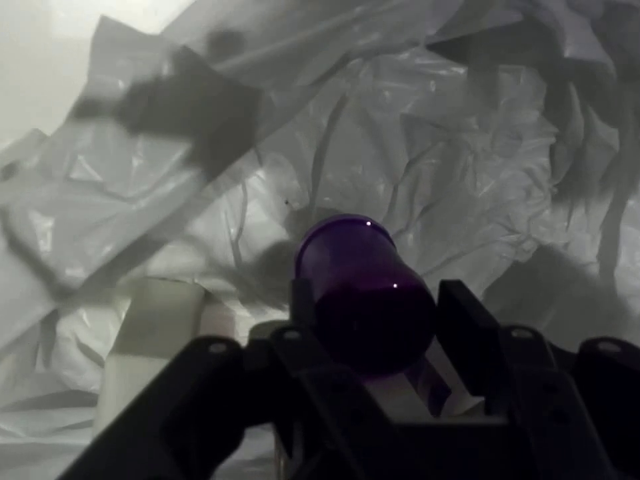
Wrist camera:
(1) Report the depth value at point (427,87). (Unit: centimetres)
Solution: 21.9 cm
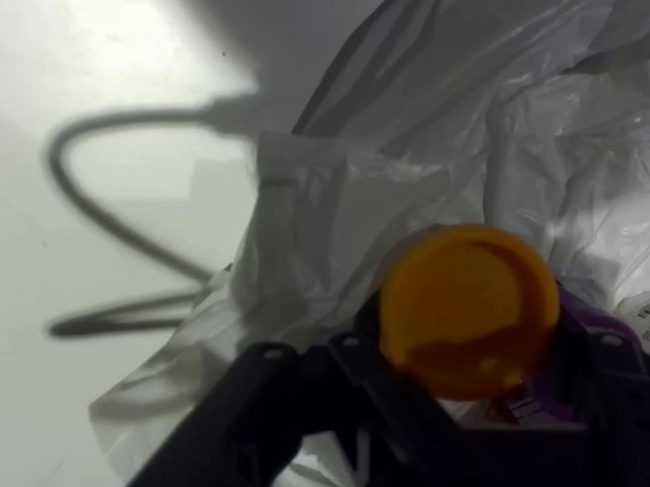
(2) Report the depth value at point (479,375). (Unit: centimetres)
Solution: 13.6 cm
